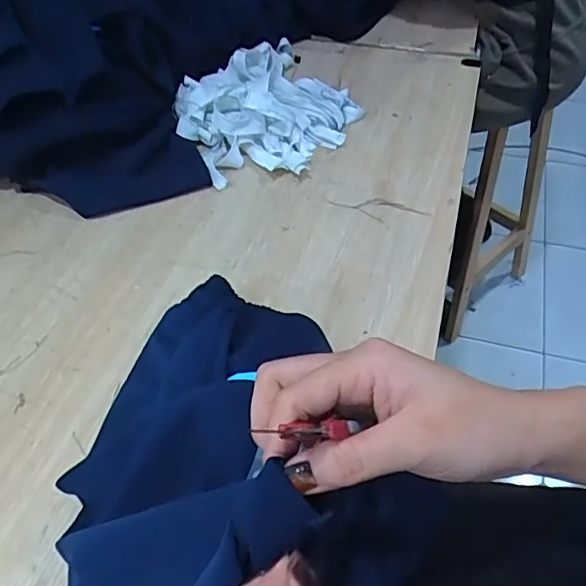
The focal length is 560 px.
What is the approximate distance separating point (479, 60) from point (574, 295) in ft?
3.04

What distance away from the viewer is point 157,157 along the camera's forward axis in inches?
23.76

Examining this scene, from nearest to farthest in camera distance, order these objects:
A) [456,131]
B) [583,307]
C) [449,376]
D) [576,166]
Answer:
1. [449,376]
2. [456,131]
3. [583,307]
4. [576,166]

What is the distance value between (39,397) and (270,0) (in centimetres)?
60.3

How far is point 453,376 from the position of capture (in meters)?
0.26

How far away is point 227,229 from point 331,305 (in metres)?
0.14

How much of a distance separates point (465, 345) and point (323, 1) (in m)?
0.87

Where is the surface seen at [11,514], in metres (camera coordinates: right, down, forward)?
(-0.193, 0.152, 0.385)

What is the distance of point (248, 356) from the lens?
407 millimetres

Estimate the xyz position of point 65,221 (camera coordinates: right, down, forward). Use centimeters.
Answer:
(-23.1, -7.2, 56.9)

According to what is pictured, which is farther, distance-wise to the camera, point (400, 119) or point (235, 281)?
point (400, 119)

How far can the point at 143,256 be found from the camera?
539 millimetres

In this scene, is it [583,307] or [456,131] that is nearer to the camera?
[456,131]

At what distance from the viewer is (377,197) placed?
58.3 centimetres

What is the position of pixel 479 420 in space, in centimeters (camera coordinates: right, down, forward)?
(8.1, 5.5, 24.3)

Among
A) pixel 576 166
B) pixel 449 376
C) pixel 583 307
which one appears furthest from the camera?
pixel 576 166

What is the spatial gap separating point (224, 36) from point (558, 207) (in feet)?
4.05

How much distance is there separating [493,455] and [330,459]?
73mm

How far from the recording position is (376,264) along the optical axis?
1.743 feet

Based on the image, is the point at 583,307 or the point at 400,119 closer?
the point at 400,119

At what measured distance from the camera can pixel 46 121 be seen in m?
0.56

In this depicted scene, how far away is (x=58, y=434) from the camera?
424mm

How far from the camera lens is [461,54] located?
75.1cm
